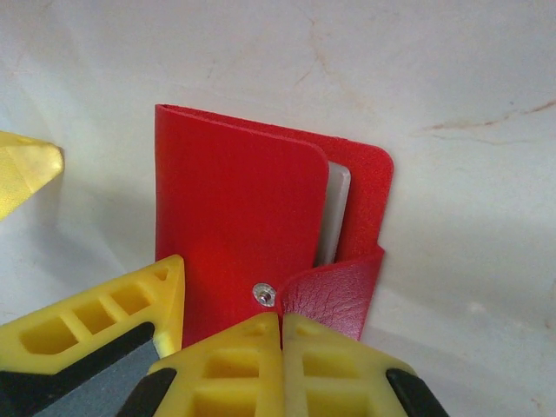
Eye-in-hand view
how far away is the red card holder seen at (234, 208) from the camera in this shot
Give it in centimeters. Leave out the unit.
10.9
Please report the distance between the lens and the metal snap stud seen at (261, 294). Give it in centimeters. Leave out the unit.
11.1
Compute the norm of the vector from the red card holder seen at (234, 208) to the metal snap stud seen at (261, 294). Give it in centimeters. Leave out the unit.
2.9
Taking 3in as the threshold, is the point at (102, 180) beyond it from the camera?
Yes
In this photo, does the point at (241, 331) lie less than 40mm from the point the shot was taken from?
No
